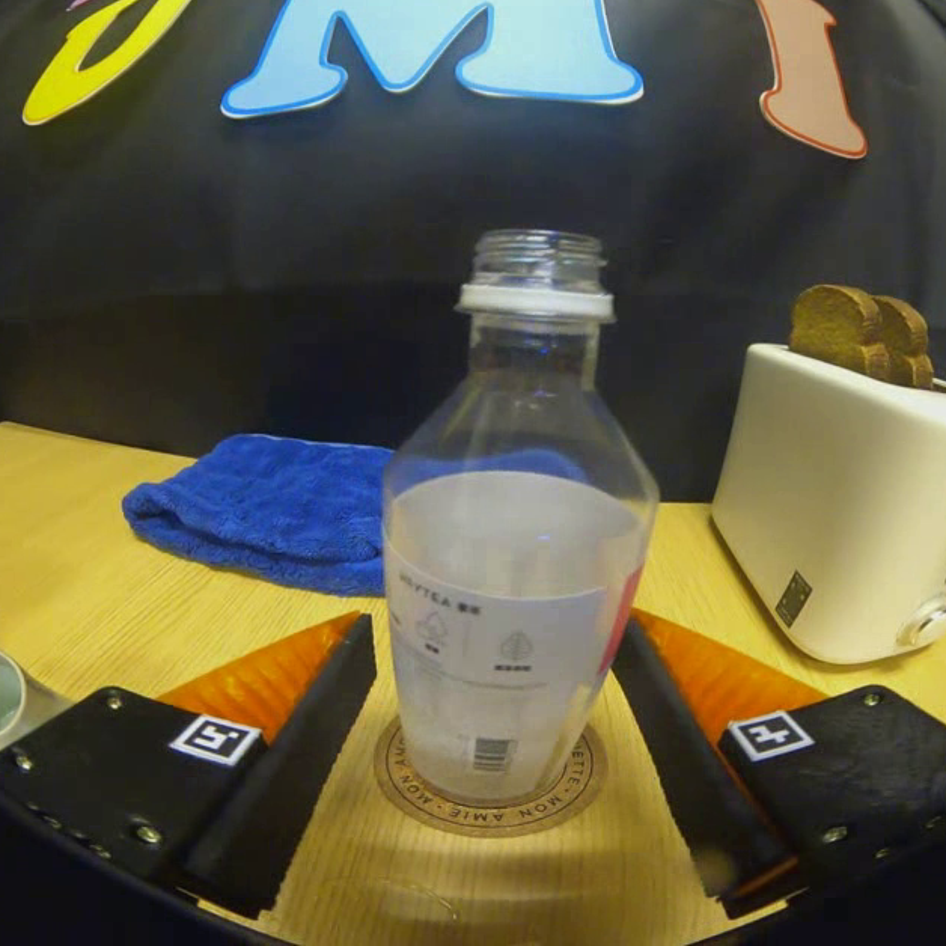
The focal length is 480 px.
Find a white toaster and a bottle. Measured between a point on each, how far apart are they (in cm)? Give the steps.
White toaster: at (871, 499), depth ≈ 14.8 cm
Bottle: at (523, 496), depth ≈ 7.5 cm
Gap across the image ≈ 15.4 cm
Depth gap = 14.8 - 7.5 = 7.3 cm
Distance = sqrt(gap across the image^2 + depth gap^2) = sqrt(15.4^2 + 7.3^2) = 17.0 cm
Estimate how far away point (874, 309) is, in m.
0.180
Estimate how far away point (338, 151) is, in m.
0.302
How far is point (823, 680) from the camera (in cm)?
15.8
